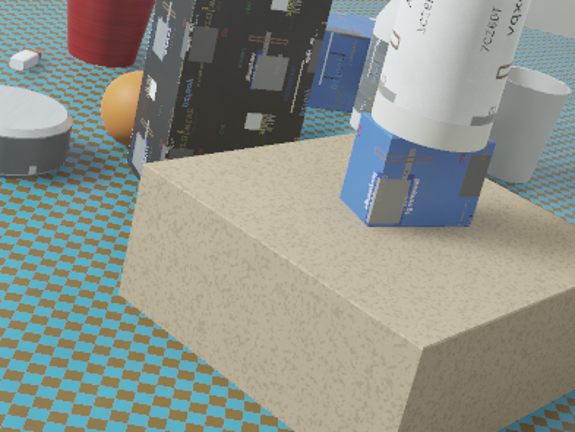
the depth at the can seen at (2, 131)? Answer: 72.2 centimeters
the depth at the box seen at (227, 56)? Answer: 71.4 centimeters
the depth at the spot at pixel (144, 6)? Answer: 96.2 centimeters
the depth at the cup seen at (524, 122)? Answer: 91.5 centimeters
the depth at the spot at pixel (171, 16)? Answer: 72.6 centimeters
